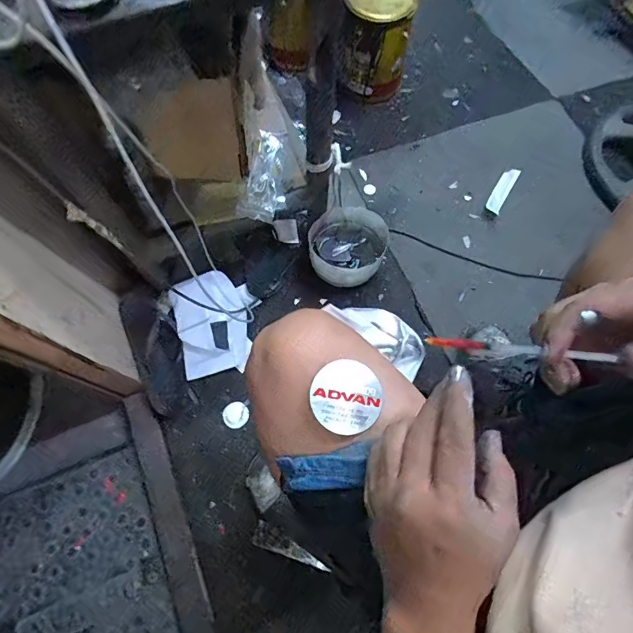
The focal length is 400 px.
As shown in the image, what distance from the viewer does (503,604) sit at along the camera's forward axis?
0.846 ft

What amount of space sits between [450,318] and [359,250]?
0.23 m

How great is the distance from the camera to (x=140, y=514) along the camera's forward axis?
2.262 feet

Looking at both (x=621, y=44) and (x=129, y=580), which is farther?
(x=621, y=44)

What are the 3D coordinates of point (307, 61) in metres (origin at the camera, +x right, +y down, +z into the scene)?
(-0.021, -0.631, 0.988)

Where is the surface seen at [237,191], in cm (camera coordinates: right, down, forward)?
(-14.3, -22.4, 72.0)

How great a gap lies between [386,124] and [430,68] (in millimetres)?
218

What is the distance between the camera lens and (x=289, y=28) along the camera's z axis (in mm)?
938

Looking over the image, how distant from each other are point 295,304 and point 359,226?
215 mm

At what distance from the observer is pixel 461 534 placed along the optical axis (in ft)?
0.76

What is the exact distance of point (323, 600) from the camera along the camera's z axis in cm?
65.5

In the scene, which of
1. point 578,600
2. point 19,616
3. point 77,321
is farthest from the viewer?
point 19,616

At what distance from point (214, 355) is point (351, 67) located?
750 mm

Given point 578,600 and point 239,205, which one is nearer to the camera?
point 578,600

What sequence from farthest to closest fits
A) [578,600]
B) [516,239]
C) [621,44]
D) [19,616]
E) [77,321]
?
1. [621,44]
2. [516,239]
3. [19,616]
4. [77,321]
5. [578,600]

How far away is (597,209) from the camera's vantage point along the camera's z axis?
1.01m

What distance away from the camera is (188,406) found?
0.75 metres

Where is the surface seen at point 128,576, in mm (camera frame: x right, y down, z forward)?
(-307, 426, 653)

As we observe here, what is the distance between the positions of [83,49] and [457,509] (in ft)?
2.12

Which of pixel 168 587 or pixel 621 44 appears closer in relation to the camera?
pixel 168 587

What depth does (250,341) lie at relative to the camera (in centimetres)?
80.0

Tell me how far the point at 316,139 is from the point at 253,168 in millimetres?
159

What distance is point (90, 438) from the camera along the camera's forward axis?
2.392 ft
